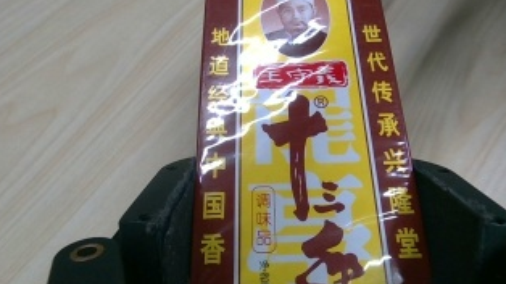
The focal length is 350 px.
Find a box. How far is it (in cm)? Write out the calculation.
Pixel: (311, 255)
Edge pixels: (199, 151), (410, 151)
Apparent size = 410 − 199 = 211 px
Actual size ≈ 5.0 cm
Distance = focal length × actual size / apparent size = 350 × 5.0 / 211 = 8.3 cm
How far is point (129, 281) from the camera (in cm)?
6.6
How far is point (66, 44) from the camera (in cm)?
18.6
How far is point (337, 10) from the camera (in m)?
0.098
